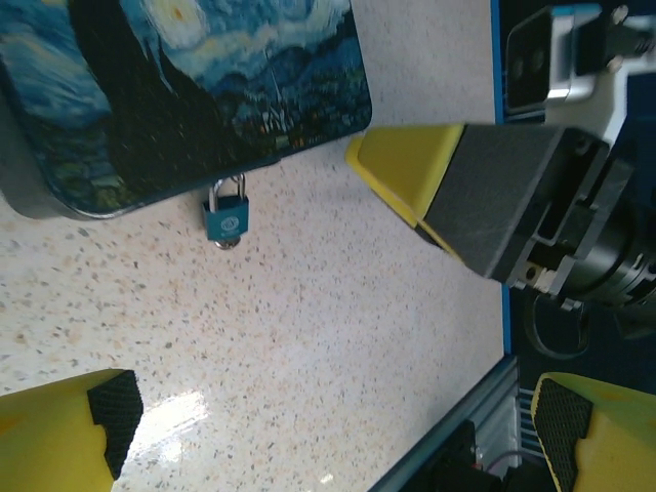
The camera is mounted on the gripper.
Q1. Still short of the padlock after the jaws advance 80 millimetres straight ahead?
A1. Yes.

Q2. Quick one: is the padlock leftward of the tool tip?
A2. Yes.

